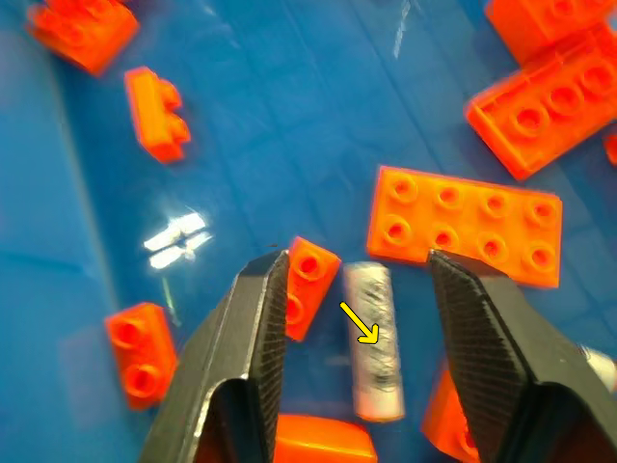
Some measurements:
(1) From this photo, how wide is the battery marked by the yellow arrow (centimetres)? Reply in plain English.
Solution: The true width of the battery marked by the yellow arrow is 1.5 cm.
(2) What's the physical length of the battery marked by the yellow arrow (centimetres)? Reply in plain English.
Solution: A ruler laid along the battery marked by the yellow arrow would read about 4.9 cm.
